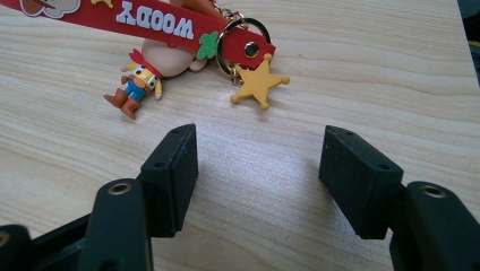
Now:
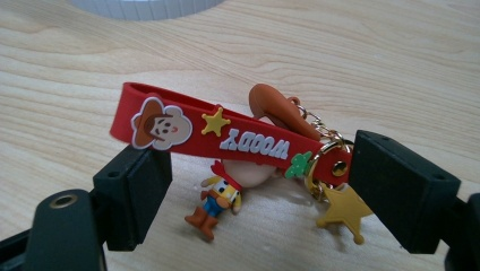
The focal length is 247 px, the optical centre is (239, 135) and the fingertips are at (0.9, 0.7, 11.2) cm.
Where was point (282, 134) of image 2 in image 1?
[182, 12]
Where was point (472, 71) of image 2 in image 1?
out of view
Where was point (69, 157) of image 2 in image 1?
[11, 69]
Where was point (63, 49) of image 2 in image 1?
out of view
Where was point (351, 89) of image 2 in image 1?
[280, 5]
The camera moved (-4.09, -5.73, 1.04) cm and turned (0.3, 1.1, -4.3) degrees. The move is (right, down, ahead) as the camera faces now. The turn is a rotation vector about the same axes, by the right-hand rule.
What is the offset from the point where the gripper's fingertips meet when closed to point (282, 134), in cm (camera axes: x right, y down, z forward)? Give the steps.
Same point in image 1: (182, 12)
Lens distortion: small
Corrected for the turn = (182, 12) rotated by (-0.3, -1.1, 4.3) degrees = (187, 9)
Parallax in y = 9 - 134 = -125 px
Pixels from centre = 9 - 135 = -126 px
Depth = (focal length * move down - pixels from centre * move ahead) / parallax = (247 * (-5.73) - (-126) * 1.04) / (-125) = (-1415.31 - (-131.04)) / (-125) = -1284.27 / (-125) = 10.3 cm
Right of the camera = (x - centre x) * depth / focal length = (282 - 239) * 10.3 / 247 = 1.8 cm
Down from the camera = (y - centre y) * depth / focal length = (134 - 135) * 10.3 / 247 = 0.0 cm
Offset = (right, down, depth) - fingertips = (1.8, 0.0, 10.3) - (0.9, 0.7, 11.2) = (0.9, -0.7, -0.9) cm
If I closed now, would that point be between the fingertips? yes
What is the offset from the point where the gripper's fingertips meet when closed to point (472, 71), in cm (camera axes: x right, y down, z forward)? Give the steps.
Same point in image 1: out of view, so can't triangulate
Depth: about 17.7 cm
Right of the camera = (x - centre x) * depth / focal length = (472 - 239) * 17.7 / 247 = 16.7 cm
Down from the camera = (y - centre y) * depth / focal length = (71 - 135) * 17.7 / 247 = -4.6 cm
Offset = (right, down, depth) - fingertips = (16.7, -4.6, 17.7) - (0.9, 0.7, 11.2) = (15.8, -5.3, 6.5) cm
If I closed now, would that point be between the fingertips? no
